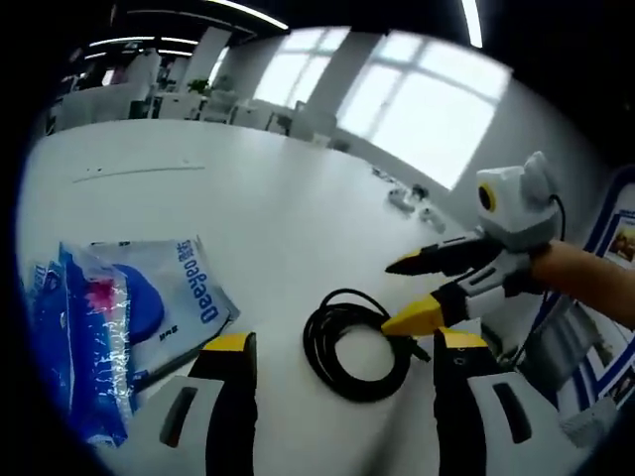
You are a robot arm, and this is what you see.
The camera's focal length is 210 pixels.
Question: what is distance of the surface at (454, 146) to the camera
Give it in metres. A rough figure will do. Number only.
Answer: 1.74

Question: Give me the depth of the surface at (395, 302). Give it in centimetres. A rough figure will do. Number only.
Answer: 26

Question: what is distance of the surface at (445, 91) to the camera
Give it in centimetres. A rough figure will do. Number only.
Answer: 160

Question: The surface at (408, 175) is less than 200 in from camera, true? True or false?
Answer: True

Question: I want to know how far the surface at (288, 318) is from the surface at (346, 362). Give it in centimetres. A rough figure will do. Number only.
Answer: 6

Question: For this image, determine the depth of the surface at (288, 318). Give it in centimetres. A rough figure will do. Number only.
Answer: 18

